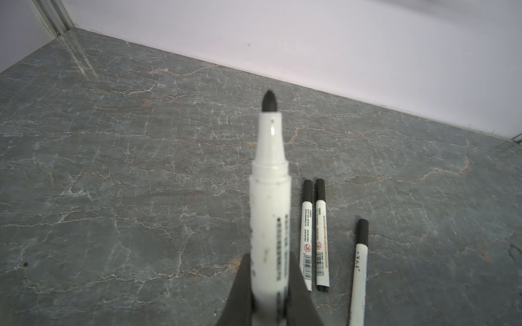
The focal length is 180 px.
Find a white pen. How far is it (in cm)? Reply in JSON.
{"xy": [265, 282], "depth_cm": 5.7}
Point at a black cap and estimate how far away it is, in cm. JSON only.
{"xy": [321, 195], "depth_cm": 26.8}
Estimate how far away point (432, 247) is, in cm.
27.2
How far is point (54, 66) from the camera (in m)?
0.316
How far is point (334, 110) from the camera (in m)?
0.404
